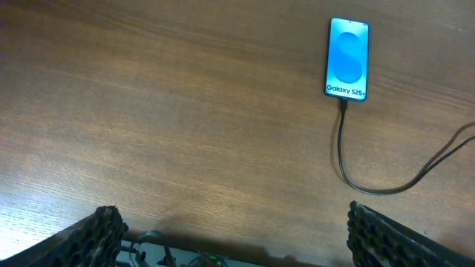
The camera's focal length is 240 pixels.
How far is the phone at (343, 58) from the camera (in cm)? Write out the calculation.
Actual size ≈ 7.3 cm
Edges: (327, 57), (367, 61)
Size in pixels = √((367 − 327)² + (61 − 57)²) = 40 px
Distance from the camera = focal length × actual size / size in pixels = 240 × 7.3 / 40 = 43.8 cm
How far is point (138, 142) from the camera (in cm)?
37.3
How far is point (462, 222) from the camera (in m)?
0.39
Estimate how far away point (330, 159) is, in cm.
39.5
